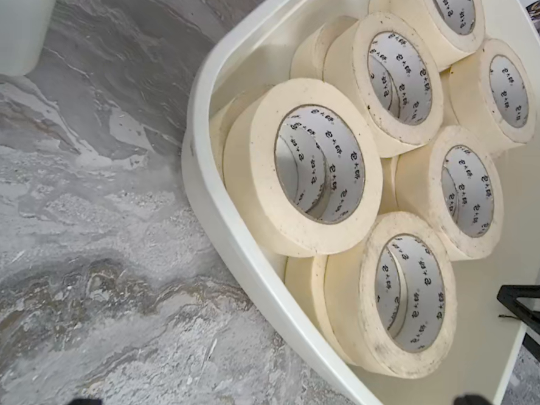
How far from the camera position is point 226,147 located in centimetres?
25.3

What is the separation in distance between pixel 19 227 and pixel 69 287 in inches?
1.69

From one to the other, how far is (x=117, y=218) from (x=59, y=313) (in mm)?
63

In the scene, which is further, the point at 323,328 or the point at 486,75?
the point at 486,75

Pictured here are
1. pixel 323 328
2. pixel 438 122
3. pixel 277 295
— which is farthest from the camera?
pixel 438 122

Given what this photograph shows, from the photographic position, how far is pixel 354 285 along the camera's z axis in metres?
0.270

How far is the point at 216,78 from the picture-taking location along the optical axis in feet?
0.757

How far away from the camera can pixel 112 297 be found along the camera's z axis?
0.863 ft

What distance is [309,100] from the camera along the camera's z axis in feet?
0.867

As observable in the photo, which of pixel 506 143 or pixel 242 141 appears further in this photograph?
pixel 506 143

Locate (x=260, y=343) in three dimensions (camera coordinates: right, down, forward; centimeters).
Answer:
(-0.7, 9.9, 31.2)

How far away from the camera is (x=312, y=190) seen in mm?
286

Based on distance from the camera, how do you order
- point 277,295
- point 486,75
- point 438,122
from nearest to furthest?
point 277,295
point 438,122
point 486,75

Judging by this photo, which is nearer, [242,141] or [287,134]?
[242,141]

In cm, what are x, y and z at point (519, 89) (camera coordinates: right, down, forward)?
(24.7, -10.5, 39.7)

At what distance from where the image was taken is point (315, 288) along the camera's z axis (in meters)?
0.280

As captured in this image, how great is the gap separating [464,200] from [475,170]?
29 mm

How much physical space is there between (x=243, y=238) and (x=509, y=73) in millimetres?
333

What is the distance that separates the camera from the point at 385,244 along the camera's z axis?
29.1 cm

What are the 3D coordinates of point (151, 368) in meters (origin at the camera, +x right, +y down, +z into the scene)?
(-0.076, 0.100, 0.268)

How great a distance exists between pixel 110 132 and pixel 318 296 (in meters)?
0.176

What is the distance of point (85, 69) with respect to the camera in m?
0.278

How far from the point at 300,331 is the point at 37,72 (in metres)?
0.223
